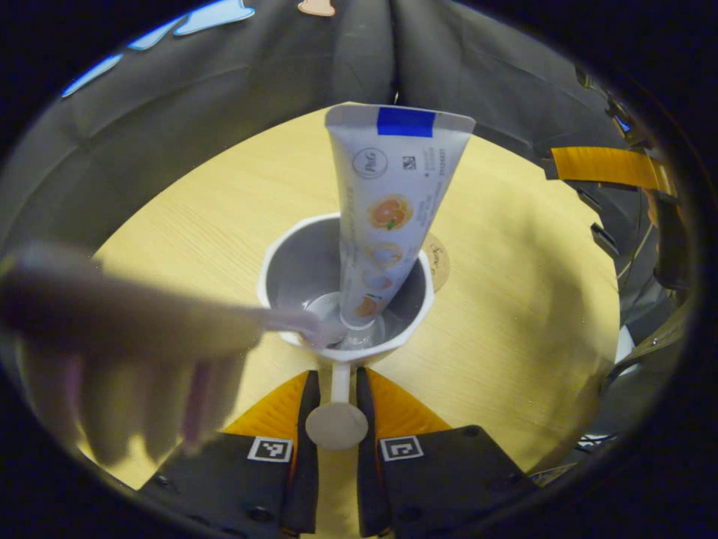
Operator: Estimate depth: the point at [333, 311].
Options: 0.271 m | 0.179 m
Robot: 0.179 m
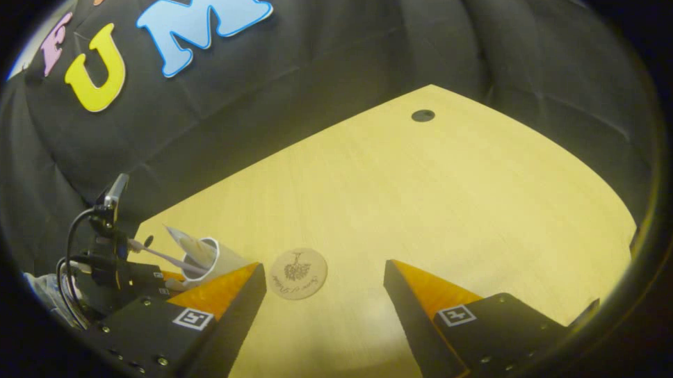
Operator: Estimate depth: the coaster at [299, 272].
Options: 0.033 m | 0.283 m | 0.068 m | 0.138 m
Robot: 0.283 m
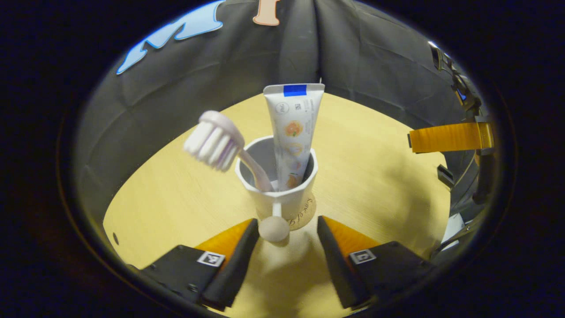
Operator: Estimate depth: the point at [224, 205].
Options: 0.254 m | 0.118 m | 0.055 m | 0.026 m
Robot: 0.254 m
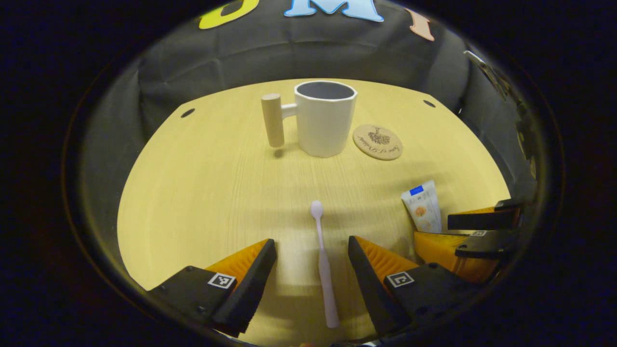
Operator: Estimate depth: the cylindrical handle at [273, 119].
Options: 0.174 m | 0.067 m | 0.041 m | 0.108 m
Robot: 0.174 m
